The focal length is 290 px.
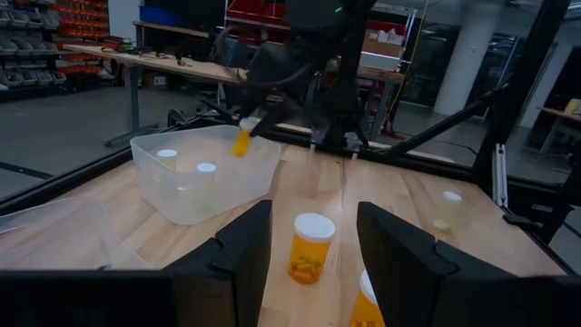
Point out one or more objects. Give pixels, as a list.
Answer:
- clear bin [204,185]

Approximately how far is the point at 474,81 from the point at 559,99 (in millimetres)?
1128

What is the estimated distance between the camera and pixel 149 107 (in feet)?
11.361

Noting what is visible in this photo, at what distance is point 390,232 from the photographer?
0.079m

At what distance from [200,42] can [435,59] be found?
3558 mm

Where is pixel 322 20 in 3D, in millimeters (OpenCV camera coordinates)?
(35, -169, 338)

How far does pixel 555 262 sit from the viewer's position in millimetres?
463

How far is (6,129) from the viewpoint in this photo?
2515mm

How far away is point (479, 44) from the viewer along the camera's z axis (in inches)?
172.38

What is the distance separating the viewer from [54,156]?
2.226 meters

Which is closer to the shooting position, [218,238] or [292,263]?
[218,238]

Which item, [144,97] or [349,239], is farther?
[144,97]

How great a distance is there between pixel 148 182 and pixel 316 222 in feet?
0.796

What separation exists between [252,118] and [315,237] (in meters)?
0.220

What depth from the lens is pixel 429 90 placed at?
469.9 cm

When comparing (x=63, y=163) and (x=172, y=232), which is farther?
(x=63, y=163)

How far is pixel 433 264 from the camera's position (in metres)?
0.063

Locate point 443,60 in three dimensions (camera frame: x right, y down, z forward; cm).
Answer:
(234.9, -165.4, 454.6)
